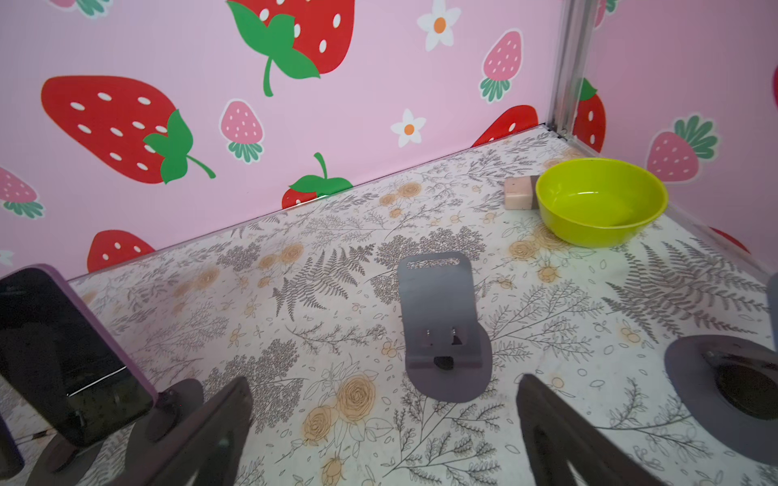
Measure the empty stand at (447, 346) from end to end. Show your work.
Actual span ≈ 13.1 cm
Endpoints: (439, 253), (452, 402)
Apparent span = √((452 - 439)² + (402 - 253)²) = 150 px
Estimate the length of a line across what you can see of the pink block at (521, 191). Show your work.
Actual span ≈ 4.3 cm
Endpoints: (521, 176), (521, 209)
Apparent span = 209 - 176 = 33 px
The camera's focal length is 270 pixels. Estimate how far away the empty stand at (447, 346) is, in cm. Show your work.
Depth = focal length · actual span / apparent span = 270 · 13.1 / 150 = 23.6 cm
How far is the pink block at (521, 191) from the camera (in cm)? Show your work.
Depth = focal length · actual span / apparent span = 270 · 4.3 / 33 = 35.2 cm
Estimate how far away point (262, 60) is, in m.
0.405
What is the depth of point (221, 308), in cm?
39.3
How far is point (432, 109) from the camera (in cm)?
48.2
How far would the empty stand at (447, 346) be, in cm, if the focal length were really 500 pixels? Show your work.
Depth = focal length · actual span / apparent span = 500 · 13.1 / 150 = 43.7 cm
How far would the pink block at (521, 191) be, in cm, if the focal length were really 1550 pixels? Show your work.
Depth = focal length · actual span / apparent span = 1550 · 4.3 / 33 = 202.0 cm
